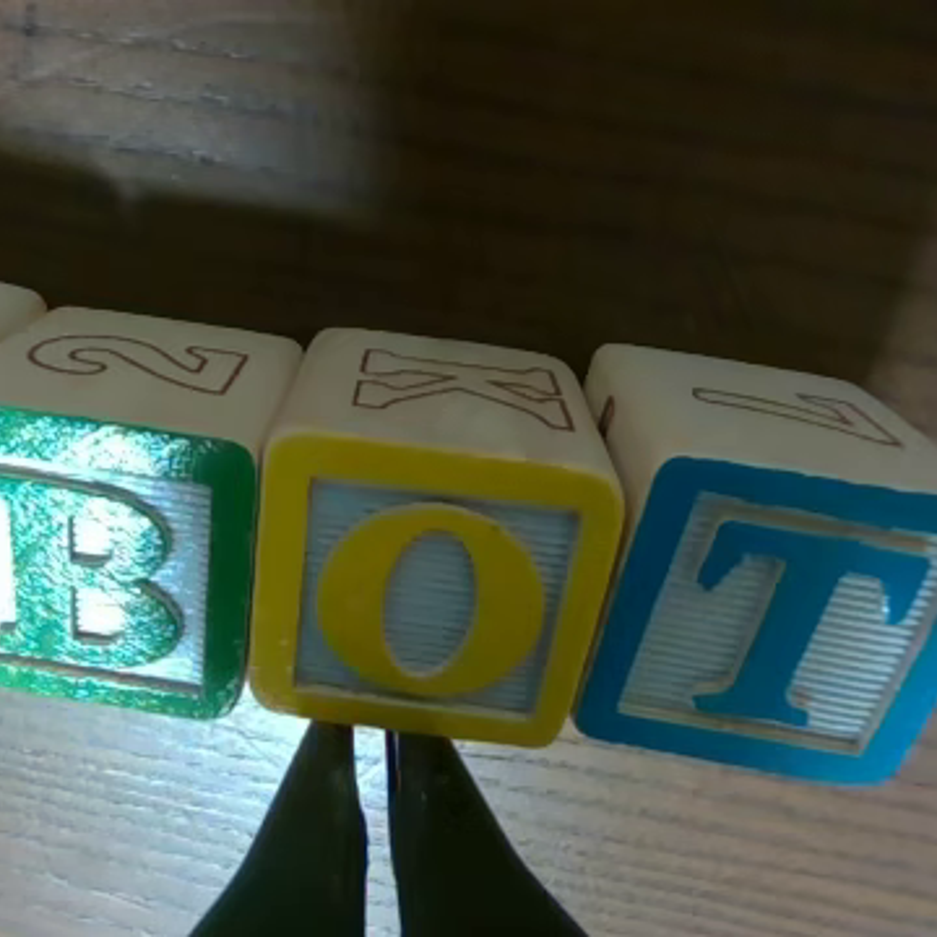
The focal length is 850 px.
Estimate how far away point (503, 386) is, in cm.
8.2
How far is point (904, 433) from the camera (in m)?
0.08
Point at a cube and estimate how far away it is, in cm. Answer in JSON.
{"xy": [823, 542], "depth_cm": 6.8}
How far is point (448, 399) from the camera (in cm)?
7.7
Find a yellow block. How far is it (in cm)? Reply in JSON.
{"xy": [415, 704], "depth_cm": 7.7}
